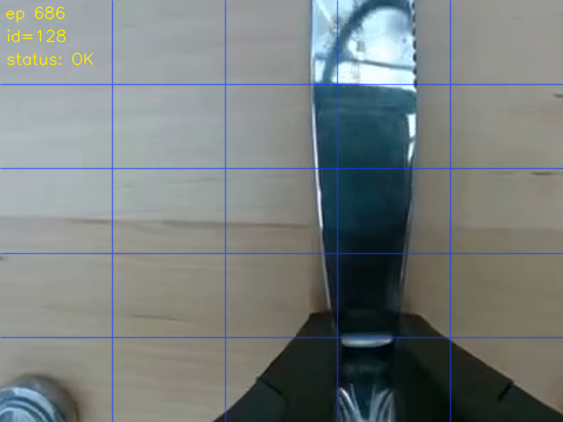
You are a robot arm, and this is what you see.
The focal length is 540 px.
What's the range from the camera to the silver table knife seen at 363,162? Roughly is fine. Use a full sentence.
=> The camera depth at the silver table knife seen at 363,162 is 83 millimeters.
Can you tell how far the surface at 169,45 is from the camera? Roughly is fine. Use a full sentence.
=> The camera depth at the surface at 169,45 is 85 millimeters.
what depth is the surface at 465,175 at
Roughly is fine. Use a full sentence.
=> The camera is separated from the surface at 465,175 by 82 millimeters.
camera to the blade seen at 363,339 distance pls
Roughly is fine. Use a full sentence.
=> The distance from the camera to the blade seen at 363,339 is 88 millimeters.
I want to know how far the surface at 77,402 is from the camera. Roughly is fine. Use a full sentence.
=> The distance between the lens and the surface at 77,402 is 97 millimeters.
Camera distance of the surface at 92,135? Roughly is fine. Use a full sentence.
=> Looking through the camera, the surface at 92,135 is about 89 millimeters away.
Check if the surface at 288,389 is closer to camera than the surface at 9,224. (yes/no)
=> Yes
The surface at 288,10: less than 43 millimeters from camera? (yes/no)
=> No
